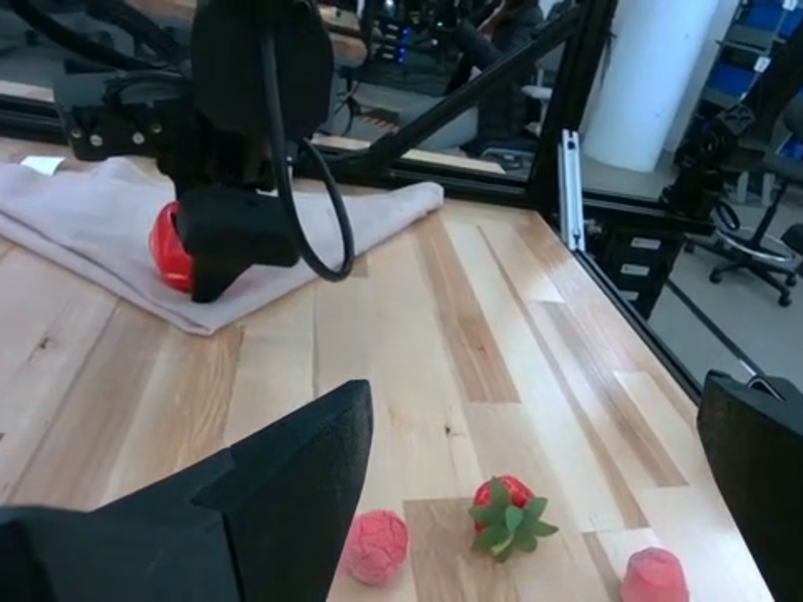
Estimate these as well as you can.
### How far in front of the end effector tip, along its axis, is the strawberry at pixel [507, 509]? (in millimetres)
104

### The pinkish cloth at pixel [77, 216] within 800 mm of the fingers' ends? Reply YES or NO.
YES

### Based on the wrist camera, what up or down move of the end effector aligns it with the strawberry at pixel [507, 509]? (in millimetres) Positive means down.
+116

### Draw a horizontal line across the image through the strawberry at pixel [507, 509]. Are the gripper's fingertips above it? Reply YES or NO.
YES

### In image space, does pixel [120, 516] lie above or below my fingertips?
below

